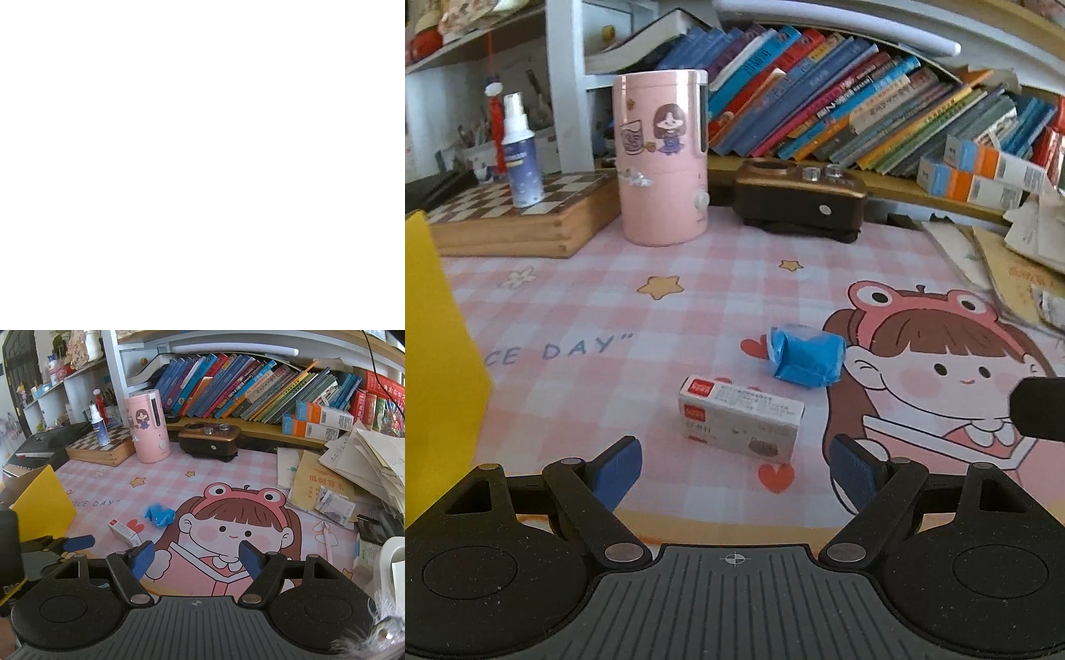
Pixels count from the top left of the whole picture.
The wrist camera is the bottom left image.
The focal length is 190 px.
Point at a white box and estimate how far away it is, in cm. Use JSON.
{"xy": [124, 532], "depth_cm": 23.8}
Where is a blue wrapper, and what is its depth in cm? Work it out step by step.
Pixel: (159, 517)
Edge pixels: (146, 509), (173, 522)
Apparent size = sqrt((173 - 146)^2 + (522 - 509)^2) = 30 px
True size: about 4.4 cm
Distance from the camera = focal length * true size / apparent size = 190 * 4.4 / 30 = 27.9 cm
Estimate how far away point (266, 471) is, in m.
0.355
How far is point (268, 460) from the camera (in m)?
0.381
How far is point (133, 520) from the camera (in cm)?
29.7
